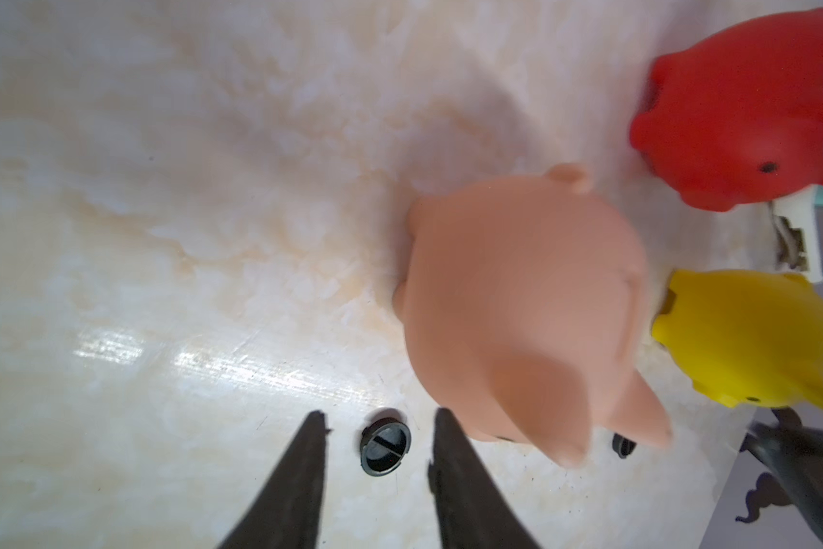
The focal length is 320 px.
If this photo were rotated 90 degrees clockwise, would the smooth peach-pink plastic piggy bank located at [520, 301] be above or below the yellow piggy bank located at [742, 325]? above
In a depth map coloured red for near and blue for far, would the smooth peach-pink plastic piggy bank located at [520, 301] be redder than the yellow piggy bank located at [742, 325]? yes
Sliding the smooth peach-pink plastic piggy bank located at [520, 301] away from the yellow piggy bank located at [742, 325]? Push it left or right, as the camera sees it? left
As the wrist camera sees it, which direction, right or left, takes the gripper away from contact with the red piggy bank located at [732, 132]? left
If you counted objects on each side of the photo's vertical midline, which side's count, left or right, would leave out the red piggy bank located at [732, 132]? left
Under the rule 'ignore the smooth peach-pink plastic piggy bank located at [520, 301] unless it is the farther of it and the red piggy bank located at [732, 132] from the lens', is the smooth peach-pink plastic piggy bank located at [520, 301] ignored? yes
